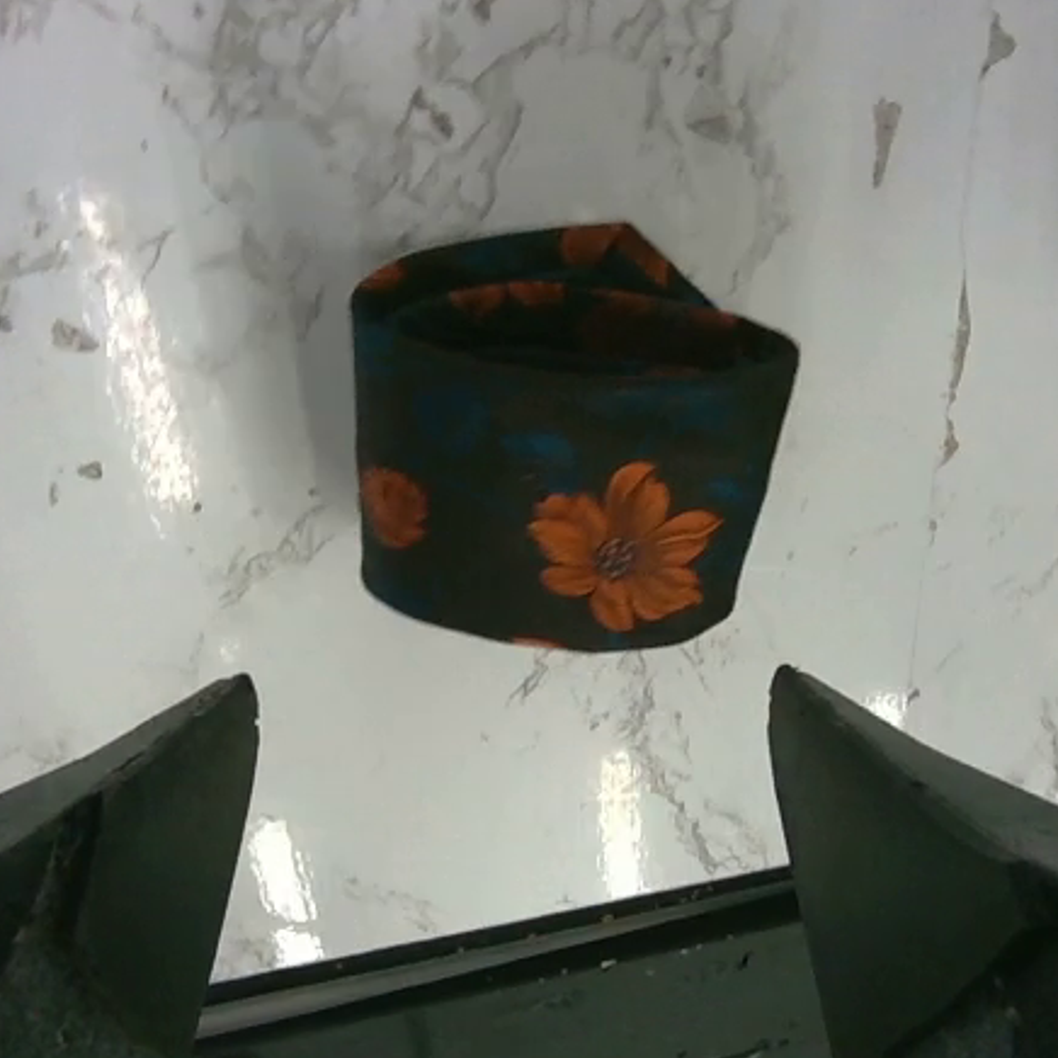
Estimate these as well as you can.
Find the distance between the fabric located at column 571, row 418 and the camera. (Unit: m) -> Approx. 0.193 meters.
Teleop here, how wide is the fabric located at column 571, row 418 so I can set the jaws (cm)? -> Approx. 9.3 centimeters.
